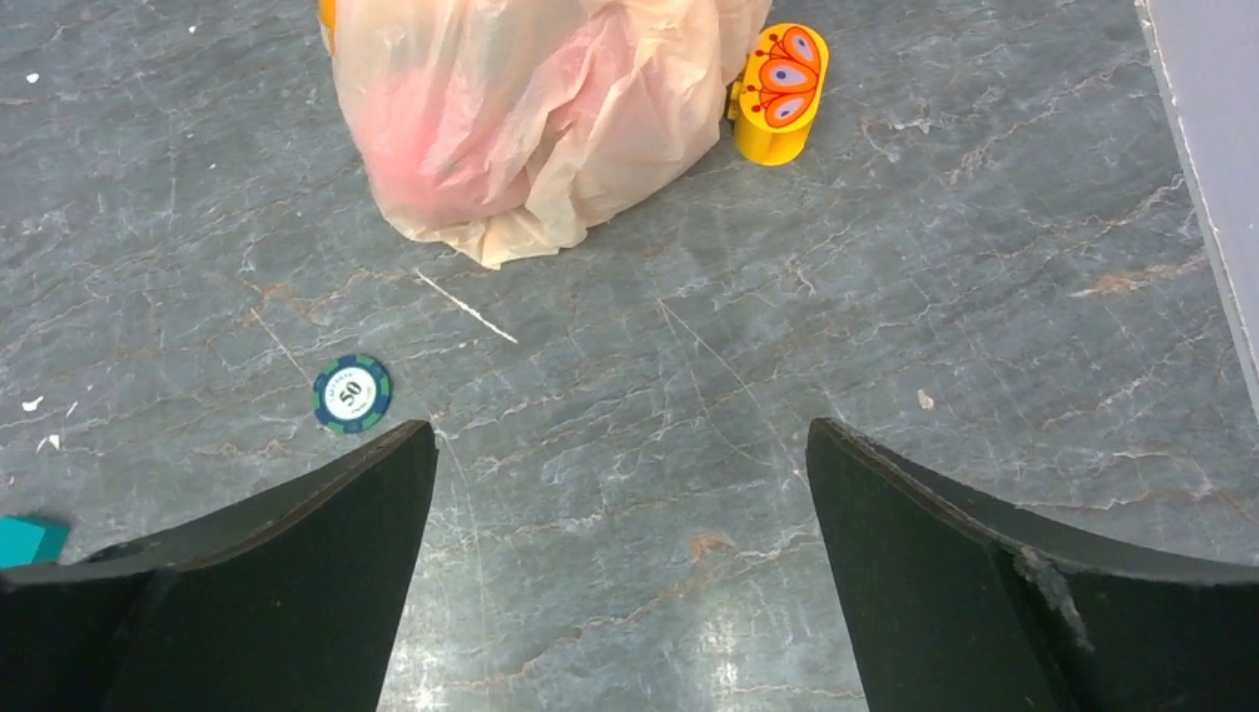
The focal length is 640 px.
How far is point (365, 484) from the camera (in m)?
0.111
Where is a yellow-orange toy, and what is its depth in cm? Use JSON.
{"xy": [775, 95], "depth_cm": 31.2}
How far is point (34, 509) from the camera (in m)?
0.315
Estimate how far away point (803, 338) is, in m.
0.314
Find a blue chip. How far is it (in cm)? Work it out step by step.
Location: (352, 384)
Edge pixels: (314, 394), (391, 394)
Apparent size = 391 − 314 = 77 px
Real size ≈ 4.0 cm
Depth = focal length × real size ÷ apparent size = 640 × 4.0 ÷ 77 = 33.2 cm
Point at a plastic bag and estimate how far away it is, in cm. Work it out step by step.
Location: (535, 107)
Edge pixels: (352, 134), (717, 134)
Apparent size = 717 − 352 = 365 px
Real size ≈ 16.0 cm
Depth = focal length × real size ÷ apparent size = 640 × 16.0 ÷ 365 = 28.1 cm
